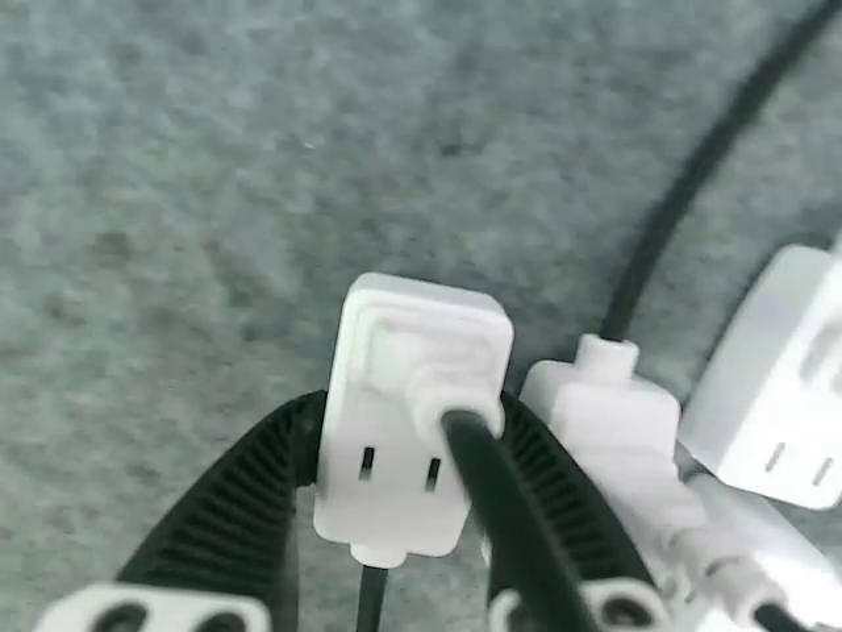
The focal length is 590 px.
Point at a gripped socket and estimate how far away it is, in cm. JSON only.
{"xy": [401, 336], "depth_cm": 10.6}
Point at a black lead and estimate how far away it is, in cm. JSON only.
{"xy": [494, 515], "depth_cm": 6.8}
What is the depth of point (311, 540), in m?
0.143
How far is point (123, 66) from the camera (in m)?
0.109
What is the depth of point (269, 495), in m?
0.094
